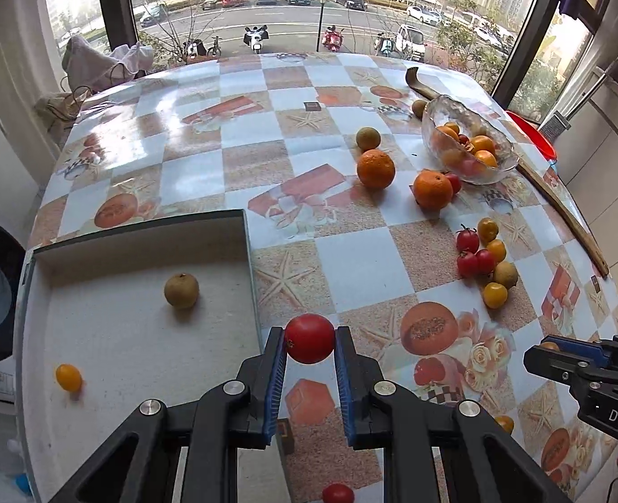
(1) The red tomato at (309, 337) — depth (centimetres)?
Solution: 11 cm.
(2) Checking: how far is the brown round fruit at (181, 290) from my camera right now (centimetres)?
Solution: 17 cm.
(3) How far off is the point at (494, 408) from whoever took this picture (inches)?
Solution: 6 in.
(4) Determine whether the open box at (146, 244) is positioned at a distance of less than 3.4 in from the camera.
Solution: No.
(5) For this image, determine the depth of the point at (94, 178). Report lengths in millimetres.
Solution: 243 mm.
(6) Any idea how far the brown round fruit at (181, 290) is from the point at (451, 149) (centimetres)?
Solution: 27 cm.
